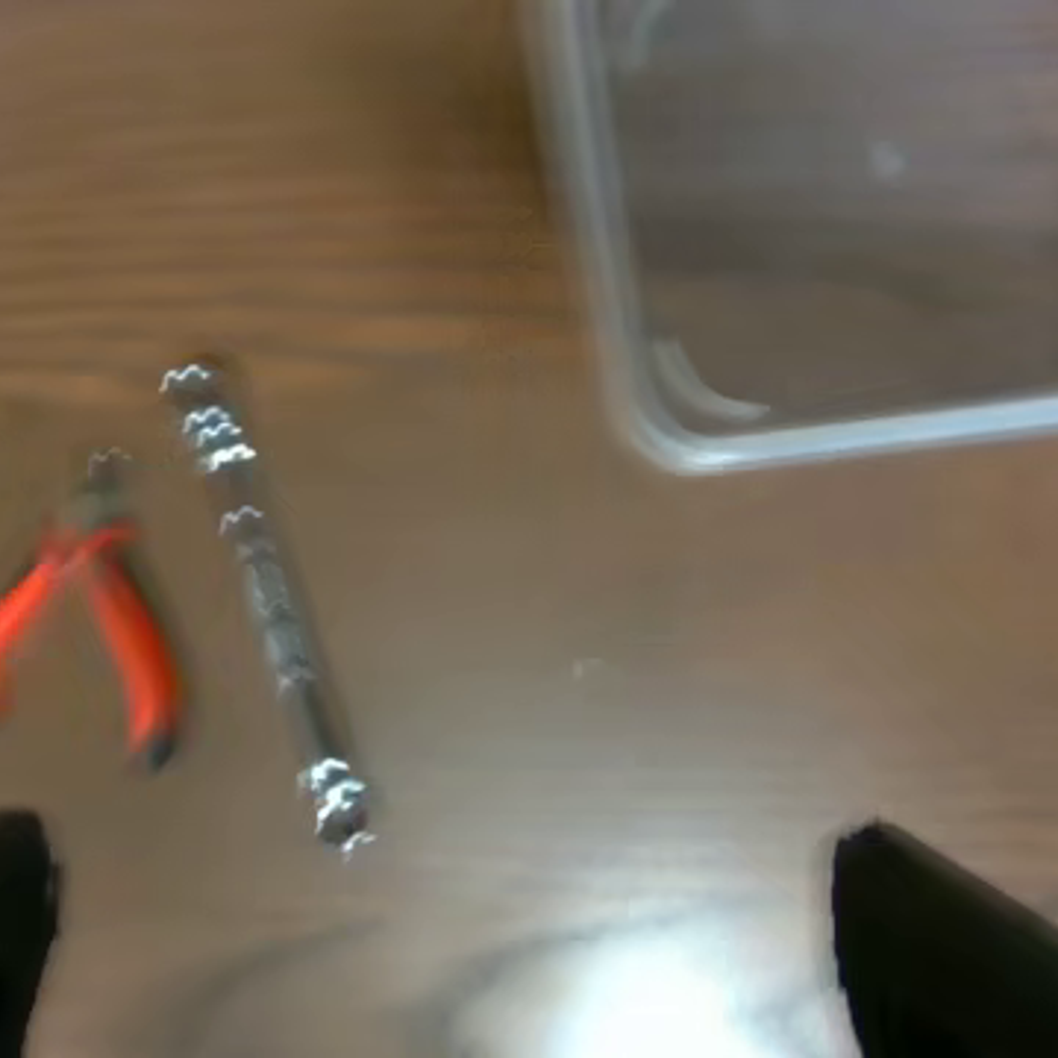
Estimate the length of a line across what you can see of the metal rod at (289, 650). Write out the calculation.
Real size: about 17.2 cm
Edge pixels: (189, 362), (357, 845)
Size in pixels = sqrt((357 - 189)^2 + (845 - 362)^2) = 511 px
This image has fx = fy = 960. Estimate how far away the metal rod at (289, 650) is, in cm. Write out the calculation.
Distance = focal length * real size / size in pixels = 960 * 17.2 / 511 = 32.3 cm
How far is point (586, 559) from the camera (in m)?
0.307
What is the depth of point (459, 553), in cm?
31.2
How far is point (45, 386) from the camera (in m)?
0.333
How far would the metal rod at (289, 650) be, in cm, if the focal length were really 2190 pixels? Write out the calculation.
Distance = focal length * real size / size in pixels = 2190 * 17.2 / 511 = 73.7 cm
